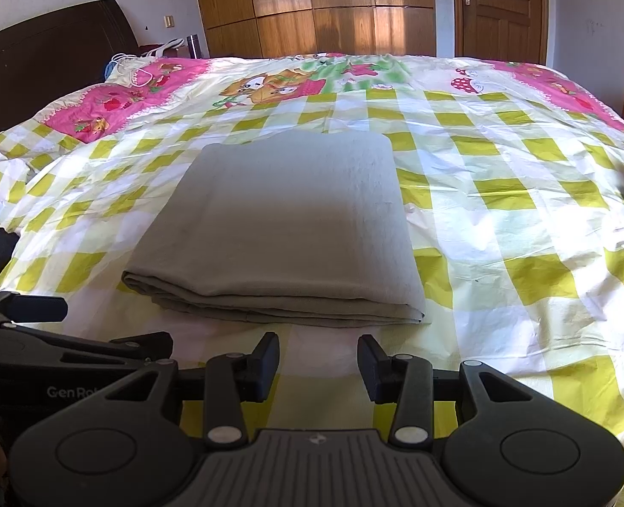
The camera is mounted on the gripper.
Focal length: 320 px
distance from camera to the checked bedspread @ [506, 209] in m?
0.264 m
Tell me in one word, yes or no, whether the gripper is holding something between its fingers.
No
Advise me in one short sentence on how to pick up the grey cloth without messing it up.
Grip all its layers together at an edge and lift slowly so that it stays folded.
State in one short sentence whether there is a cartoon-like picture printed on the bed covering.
Yes, there is a colourful cartoon-like picture printed toward the far end of the bed covering.
